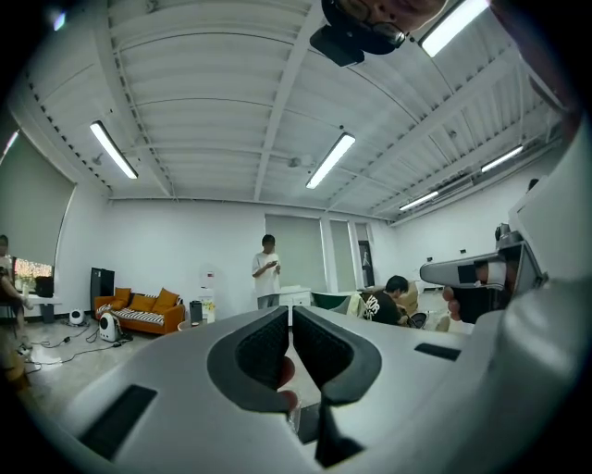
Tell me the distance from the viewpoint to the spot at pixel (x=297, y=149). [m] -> 1.900 metres.
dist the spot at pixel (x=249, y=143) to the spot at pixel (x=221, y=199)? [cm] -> 140.5 centimetres.
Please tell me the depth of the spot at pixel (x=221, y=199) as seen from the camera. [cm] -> 266.7 centimetres.
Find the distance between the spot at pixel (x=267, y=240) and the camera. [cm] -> 197.0 centimetres.
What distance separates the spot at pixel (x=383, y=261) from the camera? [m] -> 4.143 metres.
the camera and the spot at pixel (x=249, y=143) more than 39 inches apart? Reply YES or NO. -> YES.
